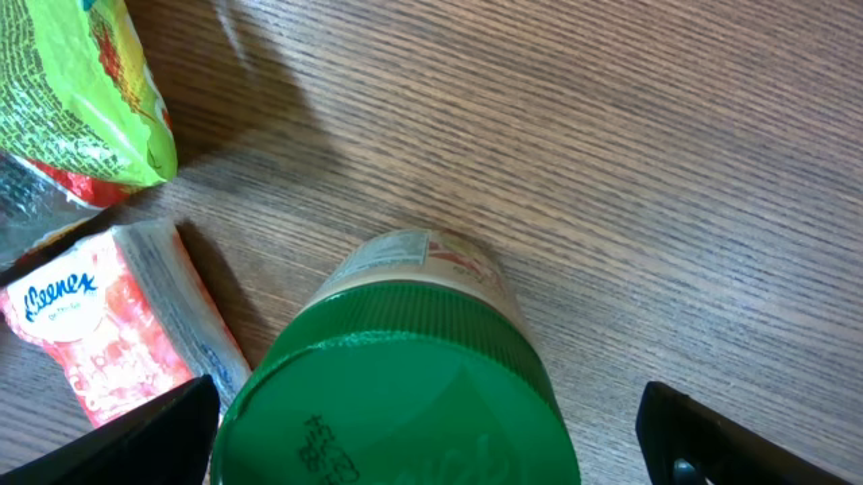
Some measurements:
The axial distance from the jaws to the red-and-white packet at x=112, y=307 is 3.6 centimetres.
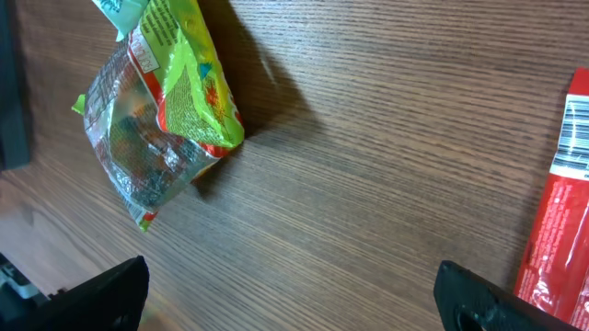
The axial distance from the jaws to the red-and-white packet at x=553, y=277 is 2.8 centimetres.
